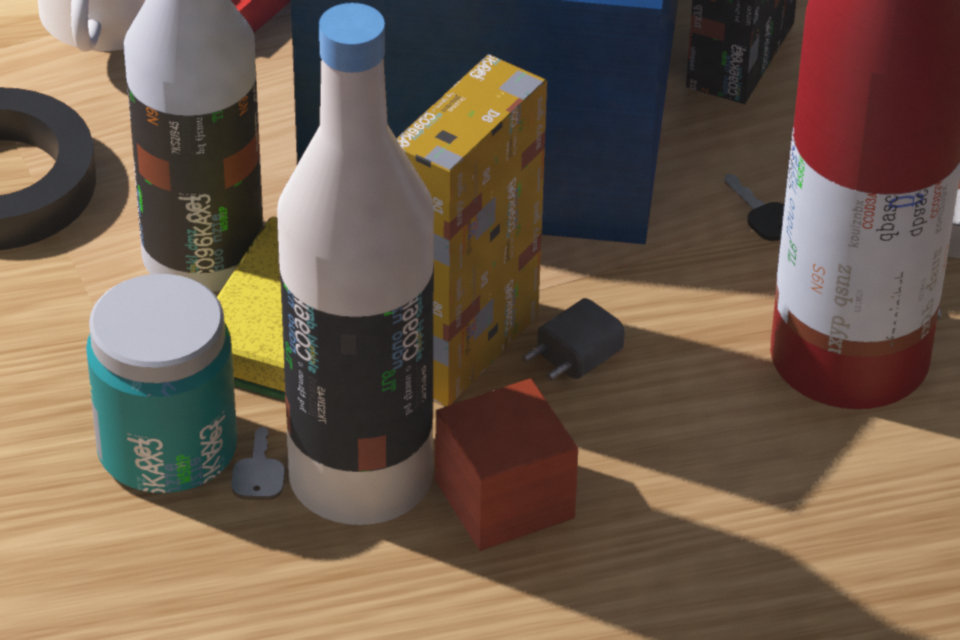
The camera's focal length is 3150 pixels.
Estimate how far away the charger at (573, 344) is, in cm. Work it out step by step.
Actual size: about 3.5 cm
Opposite edges: (555, 317), (591, 369)
Apparent size = sqrt((591 - 555)^2 + (369 - 317)^2) = 63 px
Depth = focal length * actual size / apparent size = 3150 * 3.5 / 63 = 175.0 cm
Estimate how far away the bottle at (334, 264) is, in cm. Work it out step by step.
Actual size: about 7.5 cm
Opposite edges: (280, 264), (433, 264)
Apparent size = 433 - 280 = 153 px
Depth = focal length * actual size / apparent size = 3150 * 7.5 / 153 = 154.4 cm
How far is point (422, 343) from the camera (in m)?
1.565
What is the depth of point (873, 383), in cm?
168.3
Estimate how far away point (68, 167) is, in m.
1.793
